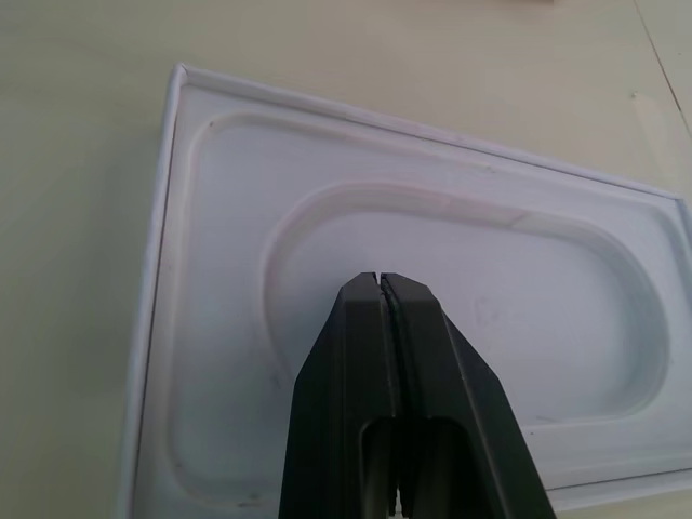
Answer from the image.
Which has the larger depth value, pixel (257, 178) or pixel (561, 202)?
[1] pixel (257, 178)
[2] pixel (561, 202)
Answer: 2
